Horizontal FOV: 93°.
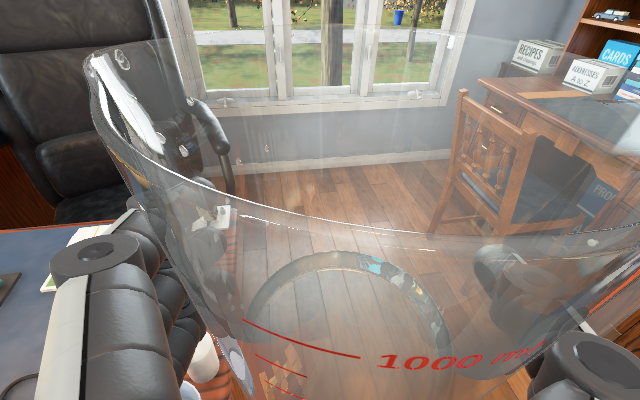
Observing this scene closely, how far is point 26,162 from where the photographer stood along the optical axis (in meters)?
1.023

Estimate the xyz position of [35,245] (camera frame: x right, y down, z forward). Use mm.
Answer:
(-619, 99, 657)

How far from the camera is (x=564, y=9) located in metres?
1.939

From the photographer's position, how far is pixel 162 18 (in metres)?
1.042

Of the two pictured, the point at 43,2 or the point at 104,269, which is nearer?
the point at 104,269

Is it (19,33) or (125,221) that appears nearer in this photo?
(125,221)

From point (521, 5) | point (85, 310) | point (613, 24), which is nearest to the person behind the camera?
point (85, 310)

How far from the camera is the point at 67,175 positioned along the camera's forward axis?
1086 mm

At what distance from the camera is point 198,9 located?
59.527ft

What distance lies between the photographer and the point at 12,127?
967 millimetres

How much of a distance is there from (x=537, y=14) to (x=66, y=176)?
268.7cm

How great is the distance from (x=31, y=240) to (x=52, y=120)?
1.836 feet

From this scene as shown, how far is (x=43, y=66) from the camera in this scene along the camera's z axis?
3.110 feet

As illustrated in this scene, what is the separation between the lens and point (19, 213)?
1.564 meters

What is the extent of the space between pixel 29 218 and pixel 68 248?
2118 mm

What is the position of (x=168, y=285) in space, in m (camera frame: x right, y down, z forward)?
(-0.049, 0.028, 0.098)

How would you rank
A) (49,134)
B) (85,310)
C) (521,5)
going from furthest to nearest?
1. (521,5)
2. (49,134)
3. (85,310)

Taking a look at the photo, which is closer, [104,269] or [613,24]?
[104,269]

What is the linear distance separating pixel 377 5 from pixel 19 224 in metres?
2.301

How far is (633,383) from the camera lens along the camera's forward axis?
0.220 feet

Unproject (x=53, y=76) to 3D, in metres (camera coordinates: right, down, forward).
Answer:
(-0.856, -0.397, 0.970)

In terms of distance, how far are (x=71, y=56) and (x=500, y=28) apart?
7.481 ft

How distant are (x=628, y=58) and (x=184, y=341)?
217.9 cm
